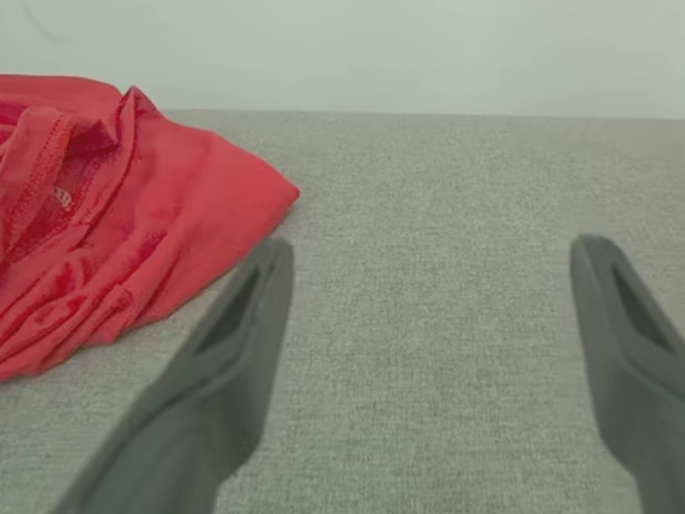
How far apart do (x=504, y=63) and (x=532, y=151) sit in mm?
239

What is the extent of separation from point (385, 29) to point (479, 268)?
0.365 m

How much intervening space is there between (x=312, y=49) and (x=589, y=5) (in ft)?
0.806

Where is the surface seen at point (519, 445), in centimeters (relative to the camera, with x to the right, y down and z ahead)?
(5.9, 6.2, 22.2)

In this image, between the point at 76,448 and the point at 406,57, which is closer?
the point at 76,448

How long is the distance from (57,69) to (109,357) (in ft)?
1.492

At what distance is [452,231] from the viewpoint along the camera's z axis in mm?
319

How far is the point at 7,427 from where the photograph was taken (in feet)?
0.804

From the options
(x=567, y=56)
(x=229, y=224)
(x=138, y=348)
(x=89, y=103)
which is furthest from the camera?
(x=567, y=56)

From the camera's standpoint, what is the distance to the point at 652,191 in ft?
1.134

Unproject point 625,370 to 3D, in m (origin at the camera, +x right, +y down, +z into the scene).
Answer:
(0.035, 0.014, 0.081)

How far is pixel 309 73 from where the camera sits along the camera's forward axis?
62.1cm

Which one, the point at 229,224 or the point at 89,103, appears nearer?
the point at 229,224

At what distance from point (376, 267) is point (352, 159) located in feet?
0.356

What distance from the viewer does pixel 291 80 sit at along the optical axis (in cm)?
62.7

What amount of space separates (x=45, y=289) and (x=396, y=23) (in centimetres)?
42.0

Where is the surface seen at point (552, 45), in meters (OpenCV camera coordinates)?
(0.187, -0.189, 0.589)

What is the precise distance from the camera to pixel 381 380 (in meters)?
0.247

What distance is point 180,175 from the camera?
0.328m

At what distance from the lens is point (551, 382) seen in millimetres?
240

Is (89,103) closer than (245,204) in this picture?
No

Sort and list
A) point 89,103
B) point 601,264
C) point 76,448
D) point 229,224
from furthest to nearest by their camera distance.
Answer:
point 89,103
point 229,224
point 76,448
point 601,264

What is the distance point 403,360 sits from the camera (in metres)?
0.254
